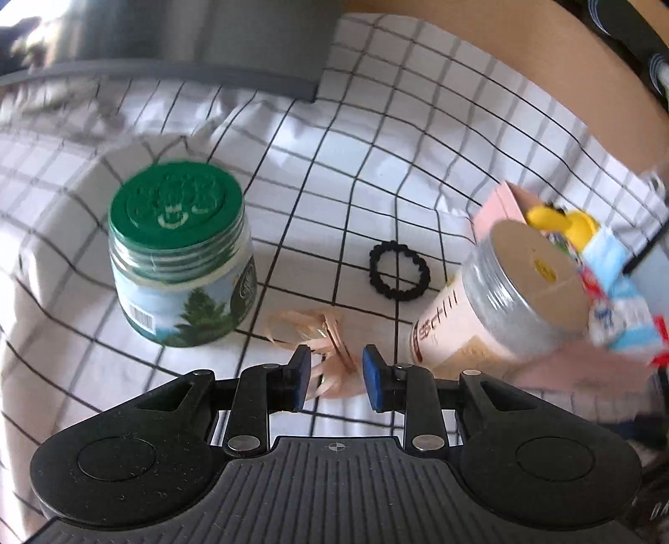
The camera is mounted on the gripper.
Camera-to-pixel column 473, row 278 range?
about 13.8 cm
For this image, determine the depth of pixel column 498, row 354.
about 13.4 cm
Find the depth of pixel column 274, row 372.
about 9.5 cm
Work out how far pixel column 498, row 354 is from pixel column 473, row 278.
about 4.0 cm
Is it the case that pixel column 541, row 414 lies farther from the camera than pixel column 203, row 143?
no
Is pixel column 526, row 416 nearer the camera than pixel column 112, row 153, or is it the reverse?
pixel column 526, row 416
